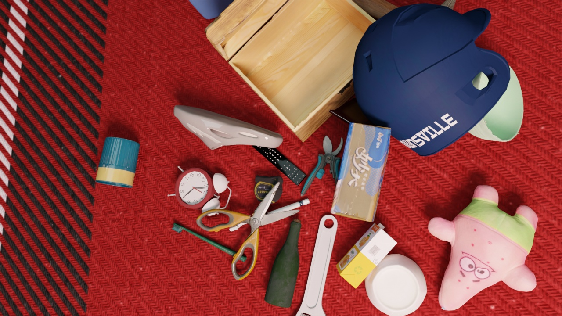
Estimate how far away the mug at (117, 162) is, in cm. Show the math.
Edge pixels: (122, 138), (114, 185)
Actual size parallel to the image plane: about 11.4 cm
Size in the image = sqrt((122 - 114)^2 + (185 - 138)^2) = 48 px
Focal length: about 400 px
Distance from the camera = focal length * actual size / size in the image = 400 * 11.4 / 48 = 95.0 cm
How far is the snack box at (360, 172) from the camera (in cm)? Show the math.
Edge pixels: (372, 125), (352, 218)
Actual size parallel to the image plane: about 17.3 cm
Size in the image = sqrt((372 - 352)^2 + (218 - 125)^2) = 95 px
Distance from the camera = focal length * actual size / size in the image = 400 * 17.3 / 95 = 72.8 cm
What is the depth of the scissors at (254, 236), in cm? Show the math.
Edge pixels: (208, 231), (278, 183)
Actual size parallel to the image plane: about 17.8 cm
Size in the image = sqrt((278 - 208)^2 + (231 - 183)^2) = 85 px
Distance from the camera = focal length * actual size / size in the image = 400 * 17.8 / 85 = 83.8 cm
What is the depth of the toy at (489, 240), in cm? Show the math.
Edge pixels: (477, 186), (476, 294)
Actual size parallel to the image plane: about 19.3 cm
Size in the image = sqrt((477 - 476)^2 + (294 - 186)^2) = 108 px
Distance from the camera = focal length * actual size / size in the image = 400 * 19.3 / 108 = 71.5 cm
